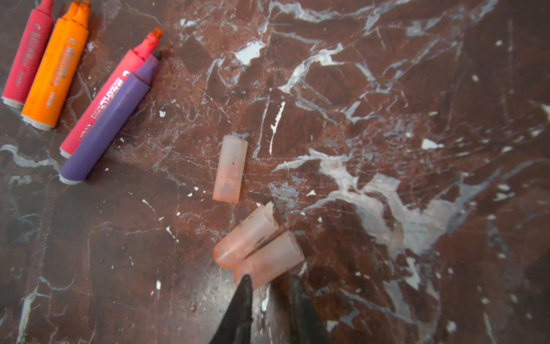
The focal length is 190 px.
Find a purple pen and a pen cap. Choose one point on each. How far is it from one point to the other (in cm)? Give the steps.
Purple pen: at (136, 86), depth ≈ 14.6 cm
Pen cap: at (279, 256), depth ≈ 10.0 cm
Offset across the image ≈ 14.6 cm
Depth offset = 14.6 − 10.0 = 4.6 cm
Distance = √(offset across the image² + depth offset²) = √(14.6² + 4.6²) = 15.3 cm
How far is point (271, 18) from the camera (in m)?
0.13
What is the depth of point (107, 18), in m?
0.19
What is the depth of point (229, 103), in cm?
13.3
